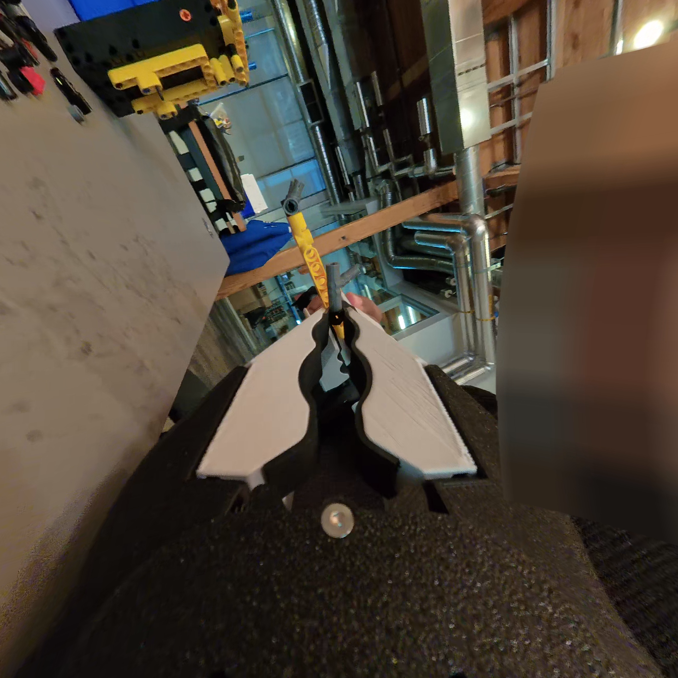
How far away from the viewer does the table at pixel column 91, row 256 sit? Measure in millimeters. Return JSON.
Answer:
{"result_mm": 118}
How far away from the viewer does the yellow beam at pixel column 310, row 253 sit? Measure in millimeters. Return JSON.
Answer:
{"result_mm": 150}
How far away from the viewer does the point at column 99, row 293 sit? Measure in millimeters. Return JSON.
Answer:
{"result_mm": 113}
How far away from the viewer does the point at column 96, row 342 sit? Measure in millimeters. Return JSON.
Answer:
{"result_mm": 98}
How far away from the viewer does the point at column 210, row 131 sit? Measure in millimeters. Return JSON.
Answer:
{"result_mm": 1307}
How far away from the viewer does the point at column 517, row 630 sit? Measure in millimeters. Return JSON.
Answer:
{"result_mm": 40}
